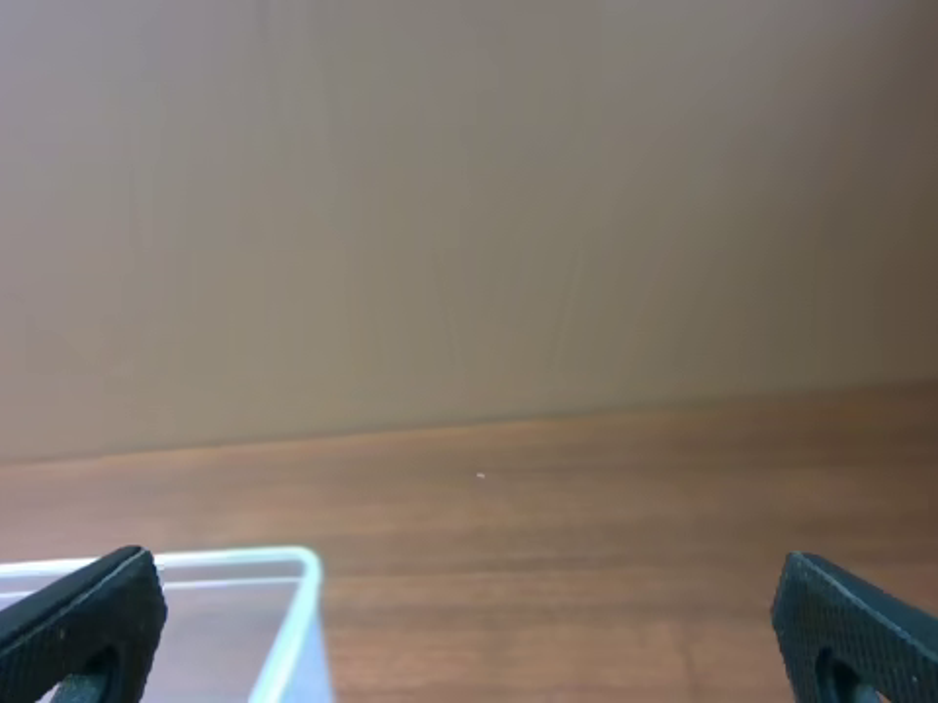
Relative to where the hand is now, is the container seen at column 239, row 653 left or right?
left
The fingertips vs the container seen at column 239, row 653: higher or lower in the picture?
higher
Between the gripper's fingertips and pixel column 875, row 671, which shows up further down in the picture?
pixel column 875, row 671
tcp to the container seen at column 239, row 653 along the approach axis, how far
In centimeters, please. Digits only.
16.5
